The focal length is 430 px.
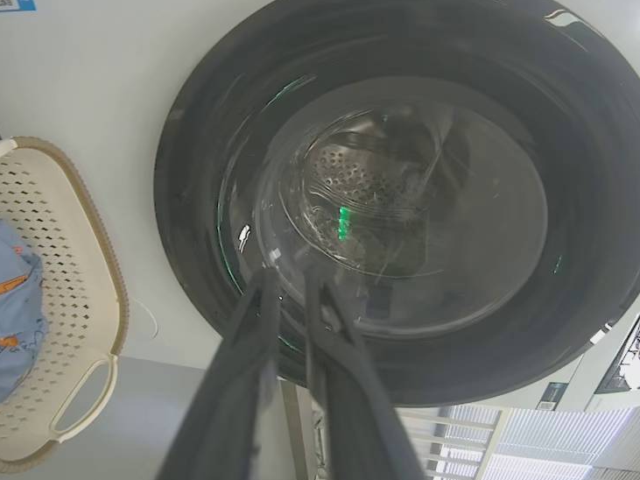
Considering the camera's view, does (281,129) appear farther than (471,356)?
No

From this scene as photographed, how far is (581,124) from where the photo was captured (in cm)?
33.3

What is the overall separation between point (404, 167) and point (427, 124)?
0.191 feet

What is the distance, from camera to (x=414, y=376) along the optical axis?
0.52 meters

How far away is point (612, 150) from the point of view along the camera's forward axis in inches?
13.27

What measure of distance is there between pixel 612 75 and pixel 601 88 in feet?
0.04

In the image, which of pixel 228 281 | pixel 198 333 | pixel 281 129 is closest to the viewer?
pixel 281 129

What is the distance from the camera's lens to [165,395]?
939mm

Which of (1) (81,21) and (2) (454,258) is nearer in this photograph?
(1) (81,21)

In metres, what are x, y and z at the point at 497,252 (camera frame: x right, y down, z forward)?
(0.187, 0.013, 0.467)

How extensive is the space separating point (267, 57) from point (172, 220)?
196mm

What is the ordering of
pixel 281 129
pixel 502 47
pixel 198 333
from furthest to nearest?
pixel 198 333
pixel 281 129
pixel 502 47

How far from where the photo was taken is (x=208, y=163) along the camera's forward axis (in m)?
0.39

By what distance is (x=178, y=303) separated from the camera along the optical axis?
0.57 m

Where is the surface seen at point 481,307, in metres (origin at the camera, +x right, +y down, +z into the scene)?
(0.178, 0.074, 0.492)

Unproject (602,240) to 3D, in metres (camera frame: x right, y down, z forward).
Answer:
(0.250, 0.000, 0.391)

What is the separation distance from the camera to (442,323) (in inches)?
20.17

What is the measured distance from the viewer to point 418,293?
1.752 feet

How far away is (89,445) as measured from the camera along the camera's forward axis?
697 mm

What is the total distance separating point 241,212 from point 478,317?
11.16 inches

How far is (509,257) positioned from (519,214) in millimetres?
51

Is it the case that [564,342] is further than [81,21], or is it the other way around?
[564,342]

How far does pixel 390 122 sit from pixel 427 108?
0.04m
